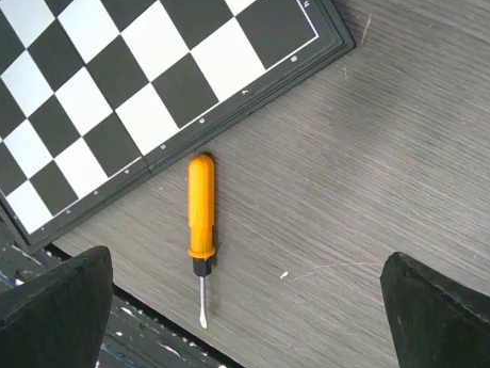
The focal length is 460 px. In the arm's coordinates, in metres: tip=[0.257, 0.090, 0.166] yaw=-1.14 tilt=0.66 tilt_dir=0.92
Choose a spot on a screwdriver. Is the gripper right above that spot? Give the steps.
Screwdriver: at (202, 250)
Spot straight below the gripper: (335, 163)
Error right in the picture ≈ -0.091 m
Error up in the picture ≈ -0.068 m
Picture right, in the arm's axes = (cos(yaw), sin(yaw)) = (cos(-1.14), sin(-1.14)) = (0.418, -0.909)
Picture up, in the arm's axes = (-sin(yaw), cos(yaw)) = (0.909, 0.418)
Move = error right × picture right + error up × picture up = -0.091 × (0.418, -0.909) + (-0.068) × (0.909, 0.418) = (-0.100, 0.054) m
New position = tip + move = (0.257, 0.090) + (-0.100, 0.054) = (0.157, 0.144) m
Distance to move = √((-0.100)² + 0.054²) = 0.114 m
Lined up (within 0.02 m)? 0.114 ≥ 0.02, so no
